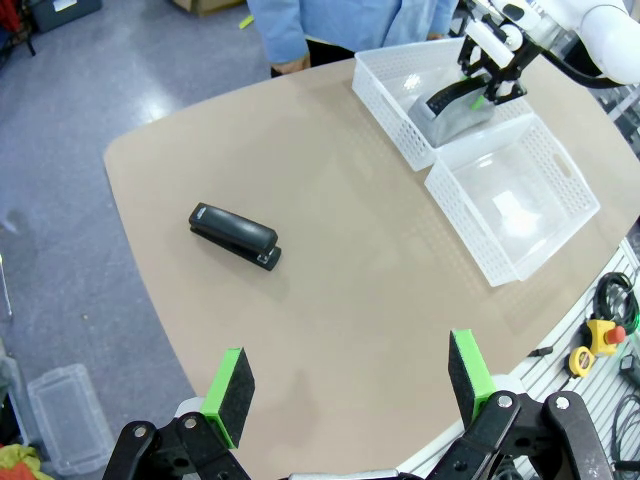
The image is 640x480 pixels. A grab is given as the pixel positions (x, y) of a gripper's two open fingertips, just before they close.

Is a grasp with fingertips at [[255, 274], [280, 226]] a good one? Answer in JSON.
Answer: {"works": false, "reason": "off_balance"}

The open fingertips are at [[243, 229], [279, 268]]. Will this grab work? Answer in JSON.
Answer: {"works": false, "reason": "finger_hits_object"}

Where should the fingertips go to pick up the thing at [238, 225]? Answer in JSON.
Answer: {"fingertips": [[222, 260], [244, 209]]}

